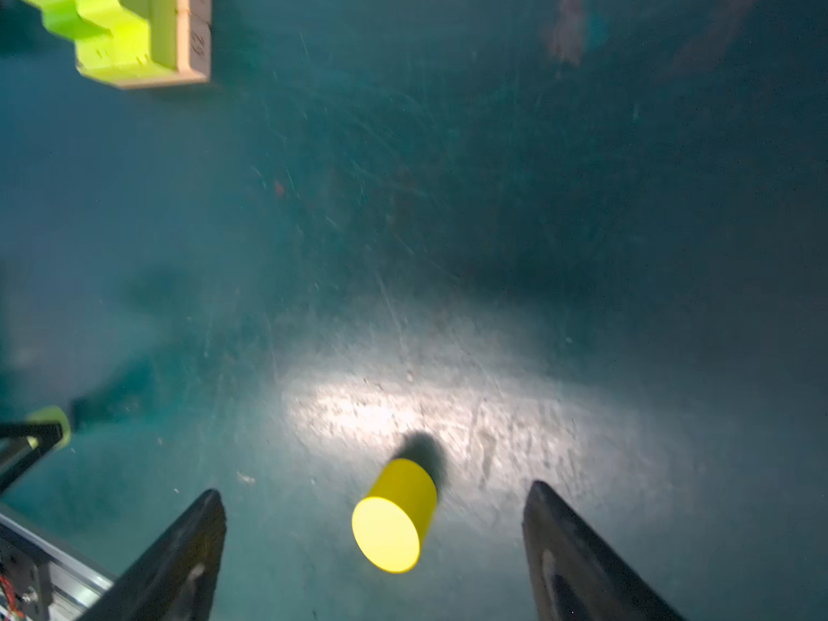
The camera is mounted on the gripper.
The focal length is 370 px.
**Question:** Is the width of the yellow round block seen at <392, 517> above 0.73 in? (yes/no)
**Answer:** Yes.

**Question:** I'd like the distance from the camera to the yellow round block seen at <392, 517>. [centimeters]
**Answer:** 14.9 cm.

